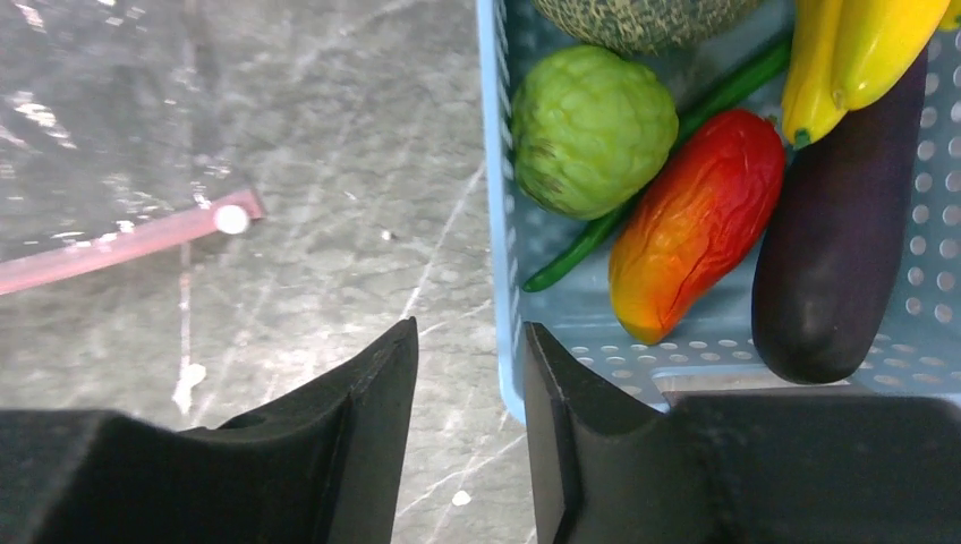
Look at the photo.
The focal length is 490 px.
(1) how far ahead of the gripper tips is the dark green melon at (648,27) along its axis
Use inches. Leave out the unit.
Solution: 3.7
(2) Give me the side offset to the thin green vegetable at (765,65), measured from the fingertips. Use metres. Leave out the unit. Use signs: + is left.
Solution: -0.135
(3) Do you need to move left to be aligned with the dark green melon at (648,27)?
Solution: No
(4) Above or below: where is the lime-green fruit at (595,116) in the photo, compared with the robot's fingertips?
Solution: Above
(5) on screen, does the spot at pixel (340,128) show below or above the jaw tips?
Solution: Above
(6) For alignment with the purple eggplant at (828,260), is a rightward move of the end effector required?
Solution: Yes
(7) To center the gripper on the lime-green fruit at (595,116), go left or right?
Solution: right
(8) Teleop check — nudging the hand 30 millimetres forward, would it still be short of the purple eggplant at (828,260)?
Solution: Yes
